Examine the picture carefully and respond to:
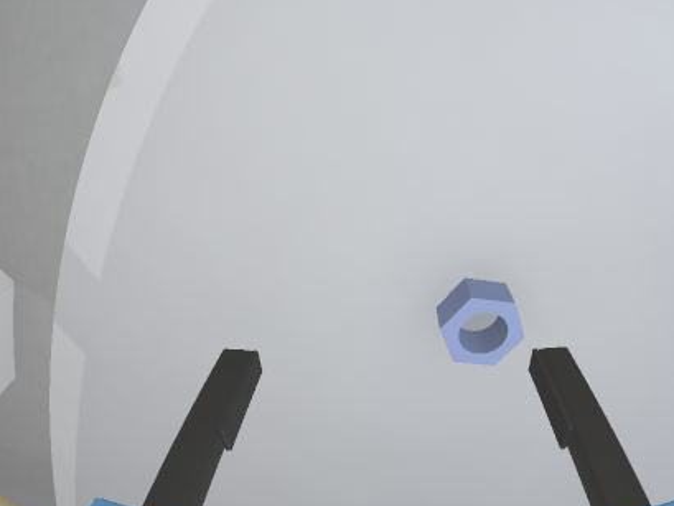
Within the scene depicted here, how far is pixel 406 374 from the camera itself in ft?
0.62

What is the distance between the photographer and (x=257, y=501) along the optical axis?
0.26 meters

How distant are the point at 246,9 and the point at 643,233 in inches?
7.45

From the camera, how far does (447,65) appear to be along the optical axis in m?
0.13

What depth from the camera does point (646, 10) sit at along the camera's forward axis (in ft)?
0.35

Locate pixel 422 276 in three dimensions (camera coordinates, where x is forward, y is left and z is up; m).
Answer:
(0.168, -0.036, -0.010)

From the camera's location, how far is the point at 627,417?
18.9 cm

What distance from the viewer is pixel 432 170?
0.490 feet

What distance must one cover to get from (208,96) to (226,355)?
3.82 inches

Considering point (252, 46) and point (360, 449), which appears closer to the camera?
point (252, 46)

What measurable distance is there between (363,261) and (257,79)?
0.274ft

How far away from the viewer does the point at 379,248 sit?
0.17 meters

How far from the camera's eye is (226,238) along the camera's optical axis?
6.79 inches

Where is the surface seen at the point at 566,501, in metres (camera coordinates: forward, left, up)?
(0.228, -0.162, -0.185)

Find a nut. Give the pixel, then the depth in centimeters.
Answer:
(486,338), 16.8 centimeters

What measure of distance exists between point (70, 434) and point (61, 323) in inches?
4.98
